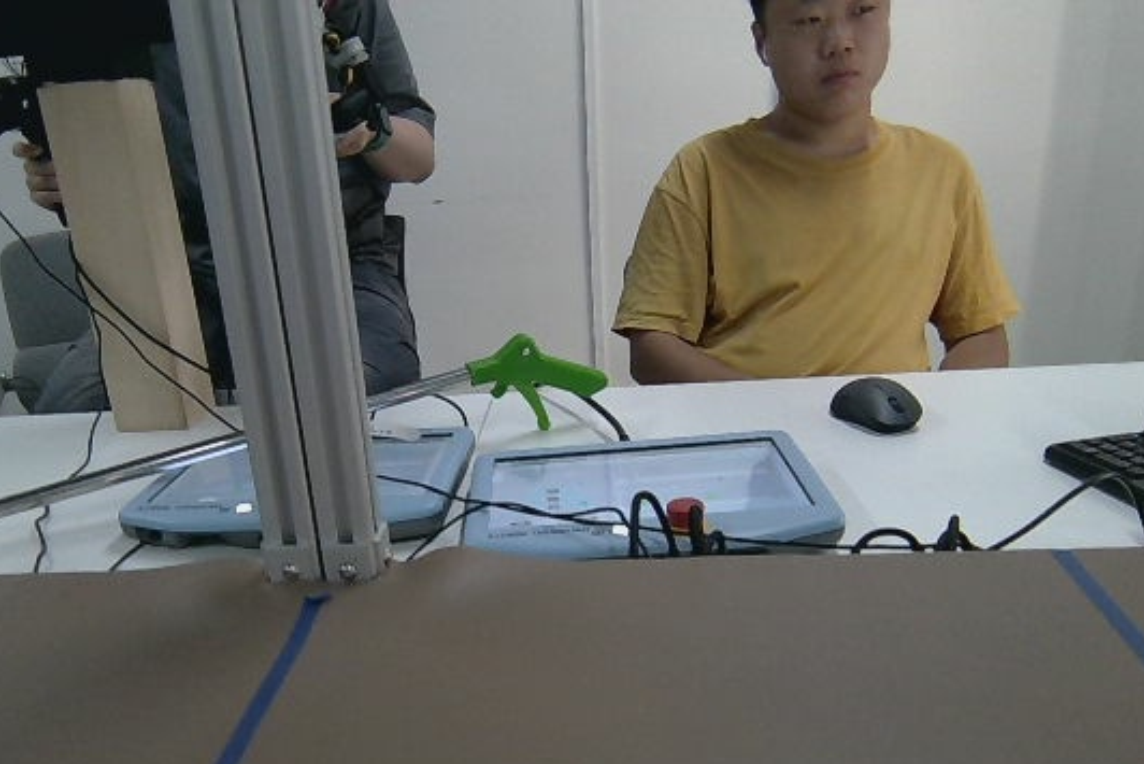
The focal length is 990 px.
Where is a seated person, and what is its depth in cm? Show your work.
Position in the image: (824, 194)
Edges: (650, 195), (977, 180)
Apparent span = √((977 − 650)² + (195 − 180)²) = 327 px
Physical span ≈ 48.1 cm
Depth = focal length × physical span ÷ apparent span = 990 × 48.1 ÷ 327 = 145.6 cm
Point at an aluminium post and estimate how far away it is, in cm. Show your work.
Position in the image: (278, 283)
Edges: (223, 297), (349, 279)
Apparent span = √((349 − 223)² + (297 − 279)²) = 127 px
Physical span ≈ 6.3 cm
Depth = focal length × physical span ÷ apparent span = 990 × 6.3 ÷ 127 = 49.1 cm
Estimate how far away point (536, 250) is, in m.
2.361
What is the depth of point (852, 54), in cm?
131.6
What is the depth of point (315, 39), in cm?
45.8
